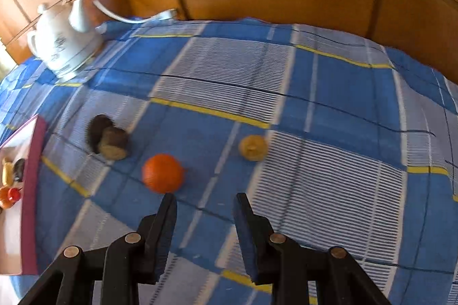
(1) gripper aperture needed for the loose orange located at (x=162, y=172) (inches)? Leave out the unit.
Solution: 1.6
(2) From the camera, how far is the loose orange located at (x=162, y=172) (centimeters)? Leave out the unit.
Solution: 18.7
